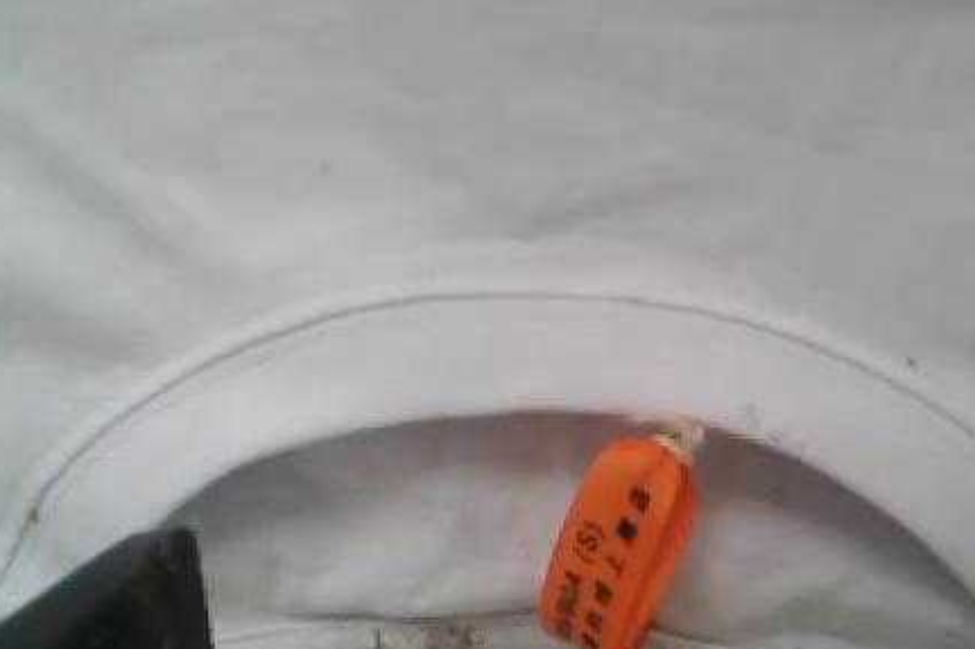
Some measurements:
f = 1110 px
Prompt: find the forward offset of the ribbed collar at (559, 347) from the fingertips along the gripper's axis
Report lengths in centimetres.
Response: 5.2 centimetres

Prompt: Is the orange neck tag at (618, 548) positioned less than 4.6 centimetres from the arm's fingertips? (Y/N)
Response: Y

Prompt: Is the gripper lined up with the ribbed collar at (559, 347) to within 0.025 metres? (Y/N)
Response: Y

